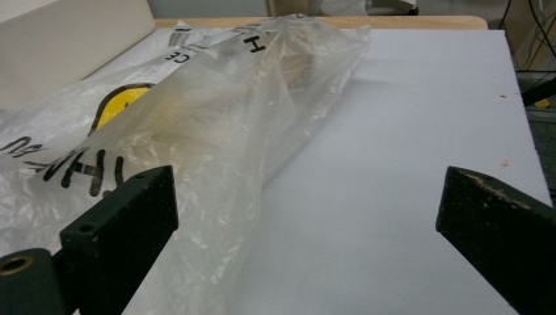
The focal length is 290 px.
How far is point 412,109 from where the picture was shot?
24.2 cm

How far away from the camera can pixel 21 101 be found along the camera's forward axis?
1.079ft

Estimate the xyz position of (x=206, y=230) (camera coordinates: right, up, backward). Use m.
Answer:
(-0.044, -0.045, -0.179)

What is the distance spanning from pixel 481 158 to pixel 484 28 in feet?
0.890

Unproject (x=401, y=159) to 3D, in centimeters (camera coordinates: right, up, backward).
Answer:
(9.0, -0.1, -20.5)

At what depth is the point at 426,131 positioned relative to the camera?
0.221m

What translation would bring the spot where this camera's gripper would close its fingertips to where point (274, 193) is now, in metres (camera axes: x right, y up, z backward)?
(-0.011, -0.016, -0.088)

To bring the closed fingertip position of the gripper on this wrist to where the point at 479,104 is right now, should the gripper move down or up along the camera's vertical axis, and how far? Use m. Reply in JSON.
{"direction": "up", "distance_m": 0.053}

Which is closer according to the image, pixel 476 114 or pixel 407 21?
pixel 476 114

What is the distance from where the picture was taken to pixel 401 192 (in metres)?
0.186

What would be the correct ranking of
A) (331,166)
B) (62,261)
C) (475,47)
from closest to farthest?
(62,261), (331,166), (475,47)

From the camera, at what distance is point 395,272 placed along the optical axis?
15.1cm

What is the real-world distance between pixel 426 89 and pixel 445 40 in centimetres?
10.9

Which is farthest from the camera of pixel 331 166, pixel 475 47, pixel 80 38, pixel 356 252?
pixel 80 38

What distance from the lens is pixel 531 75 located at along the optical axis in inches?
46.77

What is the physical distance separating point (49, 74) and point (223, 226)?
0.326 meters

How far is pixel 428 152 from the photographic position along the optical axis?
0.676ft

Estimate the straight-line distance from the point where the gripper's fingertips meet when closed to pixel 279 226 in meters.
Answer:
0.078

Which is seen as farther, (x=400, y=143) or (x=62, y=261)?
(x=400, y=143)

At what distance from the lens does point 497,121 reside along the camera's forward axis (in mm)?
218

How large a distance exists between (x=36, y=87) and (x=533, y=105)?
1.439m

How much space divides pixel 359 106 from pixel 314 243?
140 mm

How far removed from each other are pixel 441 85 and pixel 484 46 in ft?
0.305

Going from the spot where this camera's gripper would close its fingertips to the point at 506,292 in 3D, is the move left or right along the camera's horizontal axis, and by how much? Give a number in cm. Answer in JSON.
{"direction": "right", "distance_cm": 4.8}

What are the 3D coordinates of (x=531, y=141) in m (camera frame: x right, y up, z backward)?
(0.182, 0.012, -0.201)

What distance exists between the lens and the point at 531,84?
114.9cm

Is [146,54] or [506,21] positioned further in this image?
[506,21]
